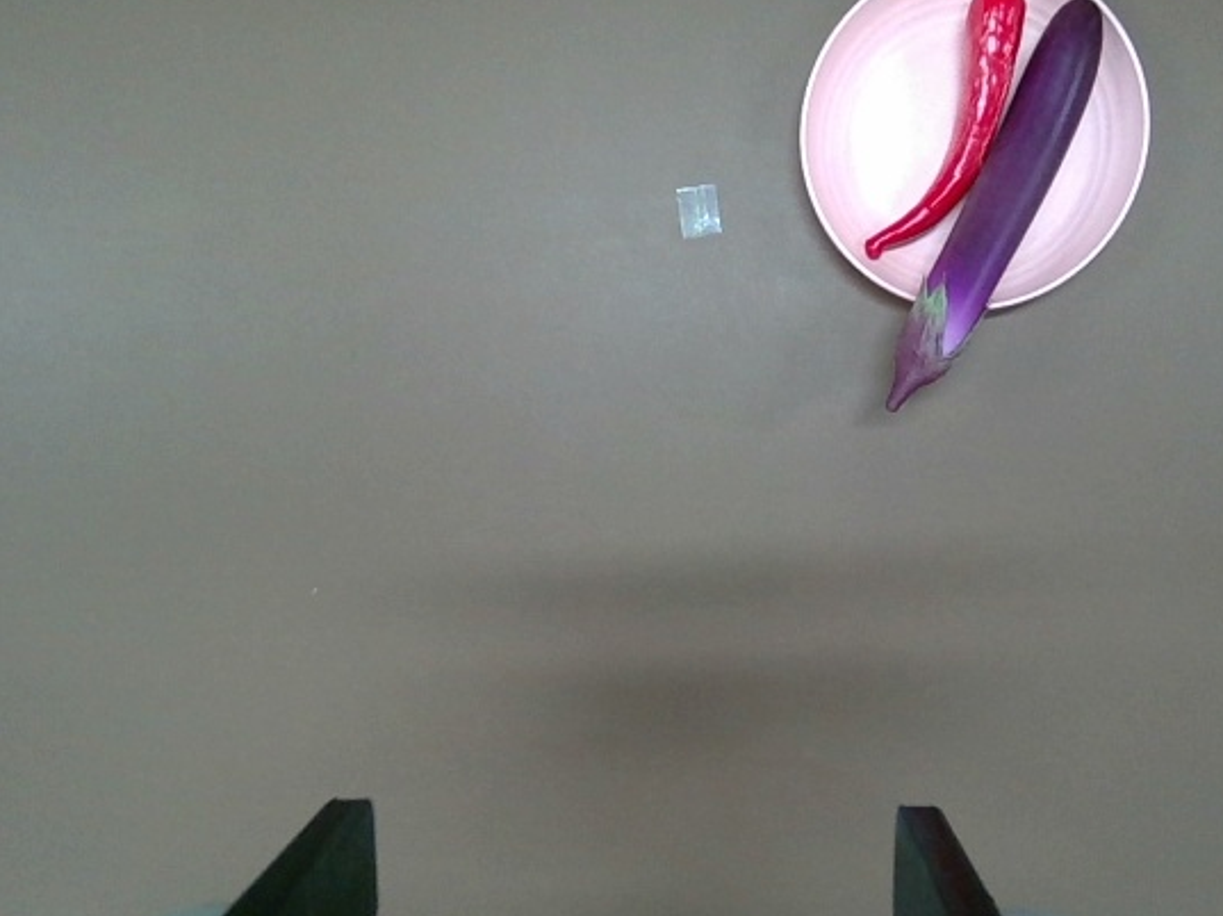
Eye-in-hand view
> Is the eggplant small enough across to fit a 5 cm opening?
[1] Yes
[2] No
1
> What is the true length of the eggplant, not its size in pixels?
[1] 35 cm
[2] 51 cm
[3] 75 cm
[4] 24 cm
4
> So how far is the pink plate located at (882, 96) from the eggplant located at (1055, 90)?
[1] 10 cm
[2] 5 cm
1
